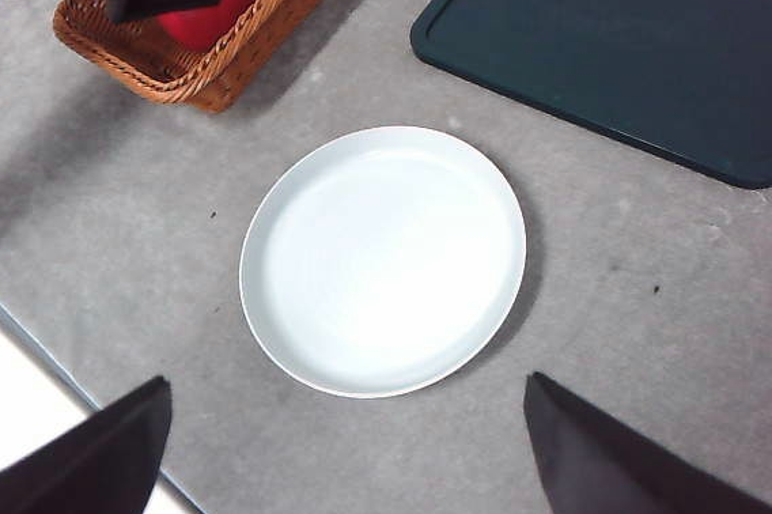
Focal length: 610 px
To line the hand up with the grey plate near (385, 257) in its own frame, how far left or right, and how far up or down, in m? It's 0.024m to the right and 0.079m down.
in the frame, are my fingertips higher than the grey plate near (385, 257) No.
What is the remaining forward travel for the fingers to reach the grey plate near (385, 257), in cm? 26.5cm ahead.
